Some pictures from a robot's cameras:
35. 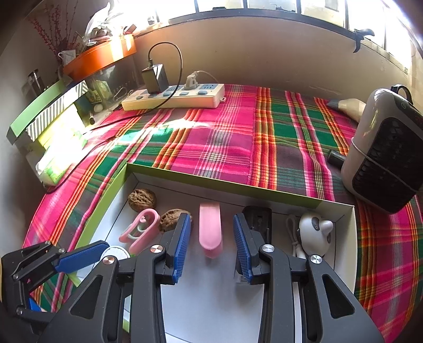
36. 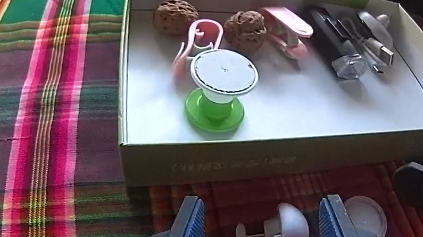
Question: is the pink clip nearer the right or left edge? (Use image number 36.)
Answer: right

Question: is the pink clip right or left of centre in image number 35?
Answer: left

